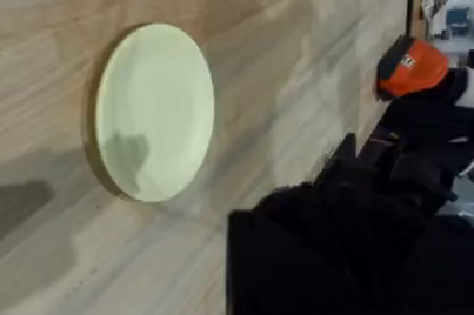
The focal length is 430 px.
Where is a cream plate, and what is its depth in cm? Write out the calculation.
Pixel: (154, 105)
Edge pixels: (154, 24), (154, 201)
Apparent span = 201 − 24 = 177 px
Physical span ≈ 11.5 cm
Distance = focal length × physical span ÷ apparent span = 430 × 11.5 ÷ 177 = 27.9 cm
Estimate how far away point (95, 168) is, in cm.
24.9
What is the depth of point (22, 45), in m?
0.201
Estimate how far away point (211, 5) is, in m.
0.322
